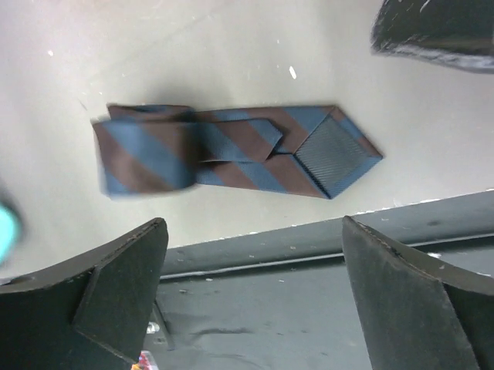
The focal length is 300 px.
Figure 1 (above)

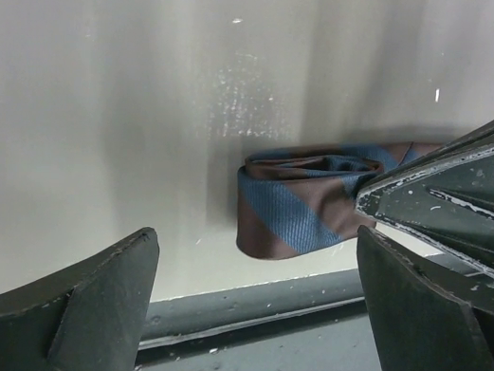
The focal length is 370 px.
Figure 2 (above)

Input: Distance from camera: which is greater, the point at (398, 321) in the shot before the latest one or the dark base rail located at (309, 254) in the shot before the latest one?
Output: The dark base rail located at (309, 254) in the shot before the latest one
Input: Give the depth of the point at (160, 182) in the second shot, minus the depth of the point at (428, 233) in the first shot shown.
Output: -4.6 cm
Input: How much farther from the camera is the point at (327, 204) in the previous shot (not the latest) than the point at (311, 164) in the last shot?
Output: 5.3 cm
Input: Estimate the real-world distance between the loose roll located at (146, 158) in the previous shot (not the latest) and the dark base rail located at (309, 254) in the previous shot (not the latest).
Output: 16.0 cm
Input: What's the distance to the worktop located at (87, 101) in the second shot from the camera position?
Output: 15.6 cm
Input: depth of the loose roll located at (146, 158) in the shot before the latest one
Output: 21.2 cm
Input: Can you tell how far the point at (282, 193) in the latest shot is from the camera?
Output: 16.4 cm
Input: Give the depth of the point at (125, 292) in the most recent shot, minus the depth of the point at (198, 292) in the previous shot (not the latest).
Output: -20.3 cm
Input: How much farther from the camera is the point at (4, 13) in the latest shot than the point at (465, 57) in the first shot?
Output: 4.5 cm
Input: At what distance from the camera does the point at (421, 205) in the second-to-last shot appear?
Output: 21.8 cm
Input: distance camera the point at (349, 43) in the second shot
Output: 19.8 cm
